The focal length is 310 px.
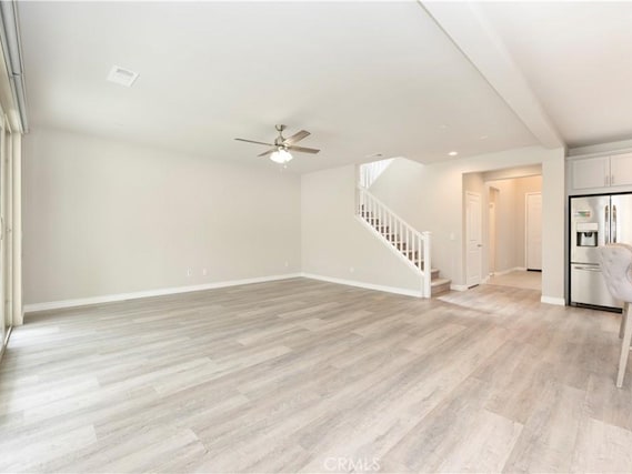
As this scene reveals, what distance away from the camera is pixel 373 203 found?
706cm

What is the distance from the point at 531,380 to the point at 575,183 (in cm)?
416

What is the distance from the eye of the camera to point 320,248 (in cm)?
779

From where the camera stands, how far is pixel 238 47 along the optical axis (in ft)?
8.42

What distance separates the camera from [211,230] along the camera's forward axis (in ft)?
21.4

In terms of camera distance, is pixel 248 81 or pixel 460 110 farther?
pixel 460 110

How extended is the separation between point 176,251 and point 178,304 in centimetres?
134

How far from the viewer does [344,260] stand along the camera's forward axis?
7181 mm

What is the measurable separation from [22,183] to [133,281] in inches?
84.3

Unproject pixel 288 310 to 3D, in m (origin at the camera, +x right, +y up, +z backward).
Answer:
(-0.43, -1.14, -4.77)

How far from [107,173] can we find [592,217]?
804 centimetres

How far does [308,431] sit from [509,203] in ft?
30.7

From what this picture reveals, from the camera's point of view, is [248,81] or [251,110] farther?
[251,110]

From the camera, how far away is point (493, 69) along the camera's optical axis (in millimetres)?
2676

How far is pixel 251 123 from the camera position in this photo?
171 inches

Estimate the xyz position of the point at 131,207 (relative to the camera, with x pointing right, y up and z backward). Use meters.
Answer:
(-3.30, 0.53, -5.52)

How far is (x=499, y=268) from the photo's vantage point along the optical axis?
27.8 feet

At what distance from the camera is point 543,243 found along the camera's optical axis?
5374mm

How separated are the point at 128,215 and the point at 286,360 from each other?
4256 millimetres

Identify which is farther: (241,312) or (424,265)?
(424,265)

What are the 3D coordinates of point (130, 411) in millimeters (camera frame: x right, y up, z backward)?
(-1282, -1206, -2132)

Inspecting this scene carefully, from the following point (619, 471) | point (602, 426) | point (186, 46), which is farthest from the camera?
point (186, 46)

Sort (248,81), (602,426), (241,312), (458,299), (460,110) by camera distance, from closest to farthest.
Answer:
(602,426)
(248,81)
(460,110)
(241,312)
(458,299)
